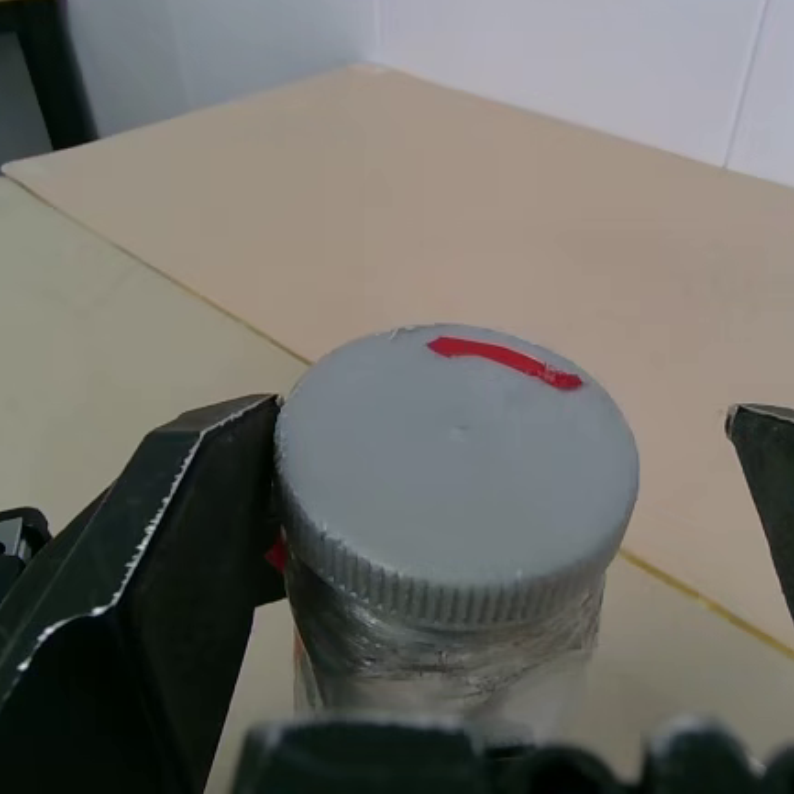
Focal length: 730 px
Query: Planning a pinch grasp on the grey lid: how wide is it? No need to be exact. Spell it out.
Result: Forty-two millimetres
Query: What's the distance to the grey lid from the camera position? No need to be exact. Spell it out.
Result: Eighty millimetres
